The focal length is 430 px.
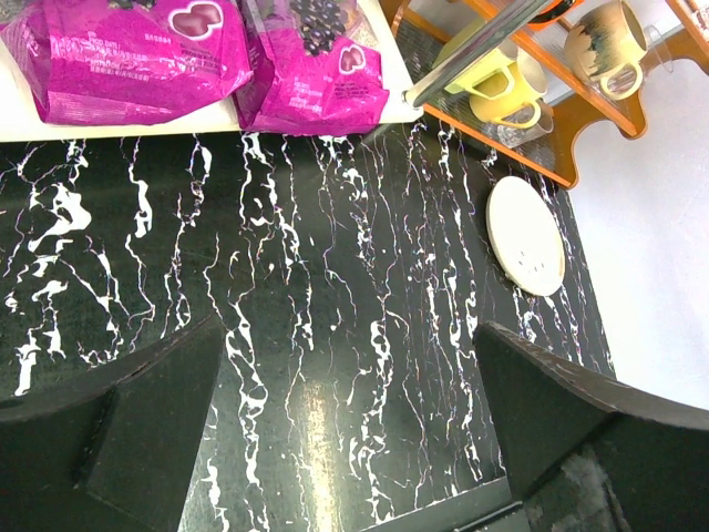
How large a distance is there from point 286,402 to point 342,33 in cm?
33.0

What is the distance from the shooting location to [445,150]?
0.665 meters

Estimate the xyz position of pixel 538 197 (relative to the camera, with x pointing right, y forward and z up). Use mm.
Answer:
(330, 775, 130)

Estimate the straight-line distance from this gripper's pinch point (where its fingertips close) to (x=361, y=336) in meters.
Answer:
0.326

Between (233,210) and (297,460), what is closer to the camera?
(297,460)

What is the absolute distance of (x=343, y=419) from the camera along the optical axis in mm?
429

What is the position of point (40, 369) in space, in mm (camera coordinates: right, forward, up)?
(-219, 296, -69)

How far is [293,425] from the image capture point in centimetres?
39.6

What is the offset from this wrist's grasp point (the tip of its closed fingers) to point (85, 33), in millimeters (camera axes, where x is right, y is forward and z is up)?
(-150, 91, 152)

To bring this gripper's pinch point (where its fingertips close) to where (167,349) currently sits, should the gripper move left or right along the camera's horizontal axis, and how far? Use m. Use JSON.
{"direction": "left", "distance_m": 0.045}

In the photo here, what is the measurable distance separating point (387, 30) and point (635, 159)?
0.587 metres

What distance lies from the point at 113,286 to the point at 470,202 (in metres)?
0.506

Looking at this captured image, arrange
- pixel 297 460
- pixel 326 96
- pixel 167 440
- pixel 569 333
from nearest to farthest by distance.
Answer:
pixel 167 440, pixel 326 96, pixel 297 460, pixel 569 333

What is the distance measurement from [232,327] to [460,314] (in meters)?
0.317

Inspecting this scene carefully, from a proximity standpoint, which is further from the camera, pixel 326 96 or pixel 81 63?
pixel 326 96

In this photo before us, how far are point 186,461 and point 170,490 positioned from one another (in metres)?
0.011

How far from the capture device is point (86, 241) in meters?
0.335

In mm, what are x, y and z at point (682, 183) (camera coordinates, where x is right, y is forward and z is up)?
(589, 770, 156)

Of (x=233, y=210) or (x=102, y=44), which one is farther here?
(x=233, y=210)

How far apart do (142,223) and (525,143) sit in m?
0.699

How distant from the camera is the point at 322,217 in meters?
0.484

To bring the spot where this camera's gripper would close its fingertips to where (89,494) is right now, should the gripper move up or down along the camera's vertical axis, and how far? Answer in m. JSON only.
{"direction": "down", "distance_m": 0.019}

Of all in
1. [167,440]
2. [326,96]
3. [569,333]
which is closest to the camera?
[167,440]

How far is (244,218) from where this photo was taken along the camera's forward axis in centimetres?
42.4

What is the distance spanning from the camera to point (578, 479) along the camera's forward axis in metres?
0.082

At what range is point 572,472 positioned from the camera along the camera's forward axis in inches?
3.33

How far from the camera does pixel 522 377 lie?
0.109m
